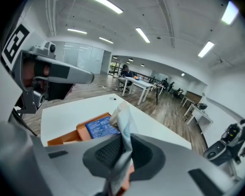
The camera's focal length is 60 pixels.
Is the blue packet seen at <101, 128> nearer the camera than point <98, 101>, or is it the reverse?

The blue packet seen at <101, 128> is closest.

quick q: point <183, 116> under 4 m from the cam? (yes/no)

yes

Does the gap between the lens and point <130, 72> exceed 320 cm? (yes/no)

no

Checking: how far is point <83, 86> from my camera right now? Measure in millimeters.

Looks like 2483 mm.

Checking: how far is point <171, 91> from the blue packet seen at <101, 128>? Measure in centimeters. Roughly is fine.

I get 638 cm.

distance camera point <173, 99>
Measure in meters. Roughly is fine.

4.29 m, roughly.

